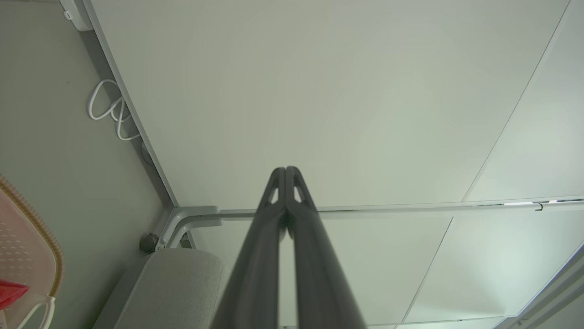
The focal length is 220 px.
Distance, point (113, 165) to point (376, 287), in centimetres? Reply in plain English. That's roughly 137.4 cm.
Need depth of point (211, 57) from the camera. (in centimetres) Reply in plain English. Around 58.8 cm.
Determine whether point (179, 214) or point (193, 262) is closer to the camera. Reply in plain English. point (193, 262)
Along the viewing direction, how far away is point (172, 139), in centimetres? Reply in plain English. Somewhere near 72.9 cm.
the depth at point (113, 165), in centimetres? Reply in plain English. About 67.4 cm from the camera.
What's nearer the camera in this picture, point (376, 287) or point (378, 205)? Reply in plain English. Pretty sure it's point (378, 205).
